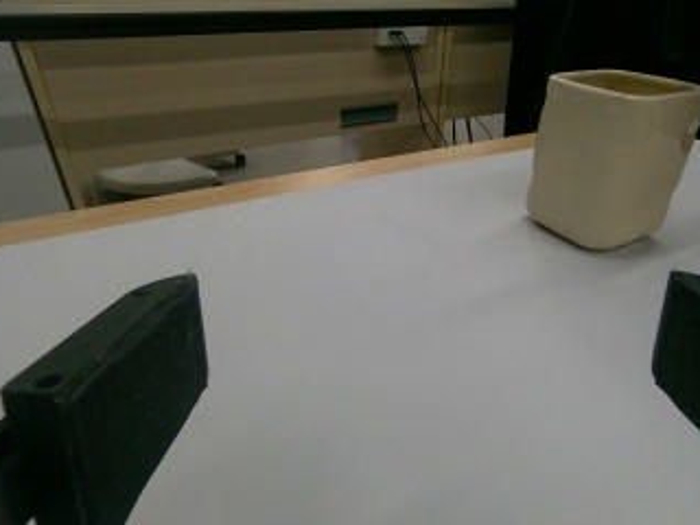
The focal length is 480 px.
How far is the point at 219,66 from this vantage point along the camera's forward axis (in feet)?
4.34

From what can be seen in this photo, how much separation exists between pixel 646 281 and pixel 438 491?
0.21 metres

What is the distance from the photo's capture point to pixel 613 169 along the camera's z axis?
0.944ft

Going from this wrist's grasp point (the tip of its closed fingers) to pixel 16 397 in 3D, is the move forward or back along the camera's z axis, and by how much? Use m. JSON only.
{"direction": "back", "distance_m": 0.053}

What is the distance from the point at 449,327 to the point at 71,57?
1.28 metres

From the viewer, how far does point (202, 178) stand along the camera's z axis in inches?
73.07

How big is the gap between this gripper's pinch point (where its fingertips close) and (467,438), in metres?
0.11

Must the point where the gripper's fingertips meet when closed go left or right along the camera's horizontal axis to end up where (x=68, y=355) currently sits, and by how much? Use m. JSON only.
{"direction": "left", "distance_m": 0.055}

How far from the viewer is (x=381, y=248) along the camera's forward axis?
0.34 m

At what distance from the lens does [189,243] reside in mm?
346

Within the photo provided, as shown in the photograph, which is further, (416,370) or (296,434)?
(416,370)

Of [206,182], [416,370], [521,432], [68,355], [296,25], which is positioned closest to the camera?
[68,355]

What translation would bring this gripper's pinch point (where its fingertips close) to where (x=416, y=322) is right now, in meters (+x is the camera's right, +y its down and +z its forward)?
(0.021, 0.026, 0.151)

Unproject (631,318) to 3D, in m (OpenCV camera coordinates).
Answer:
(0.162, 0.032, 0.263)

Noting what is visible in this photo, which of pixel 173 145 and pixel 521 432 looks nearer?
pixel 521 432

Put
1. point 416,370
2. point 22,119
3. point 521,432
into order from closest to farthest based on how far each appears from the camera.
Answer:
point 521,432
point 416,370
point 22,119

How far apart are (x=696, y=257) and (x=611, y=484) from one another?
22.1cm

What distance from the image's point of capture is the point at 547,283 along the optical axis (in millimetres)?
295

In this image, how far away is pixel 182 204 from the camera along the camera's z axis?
1.497 feet

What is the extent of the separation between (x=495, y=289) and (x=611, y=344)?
0.237ft

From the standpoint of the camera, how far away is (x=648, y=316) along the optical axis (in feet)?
0.86

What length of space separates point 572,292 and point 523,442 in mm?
126

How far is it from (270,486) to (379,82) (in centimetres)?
151.7

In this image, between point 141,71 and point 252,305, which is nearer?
point 252,305

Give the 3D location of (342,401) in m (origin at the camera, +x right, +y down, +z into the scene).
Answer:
(-0.003, 0.063, 0.217)

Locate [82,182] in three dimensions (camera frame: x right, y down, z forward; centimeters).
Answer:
(-75.1, -22.4, 137.5)

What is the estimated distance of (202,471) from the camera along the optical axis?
0.19 meters
